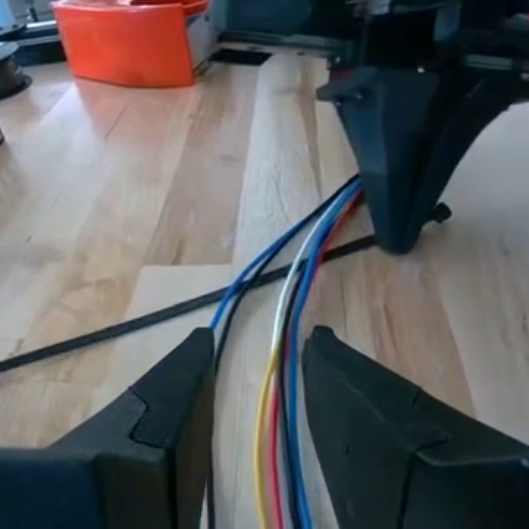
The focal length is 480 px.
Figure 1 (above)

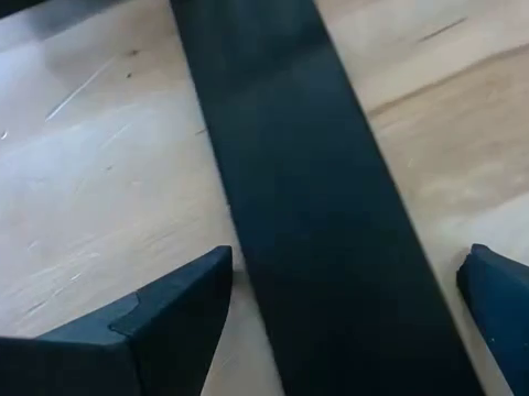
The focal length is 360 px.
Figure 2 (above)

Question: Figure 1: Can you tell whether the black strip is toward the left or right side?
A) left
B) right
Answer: A)

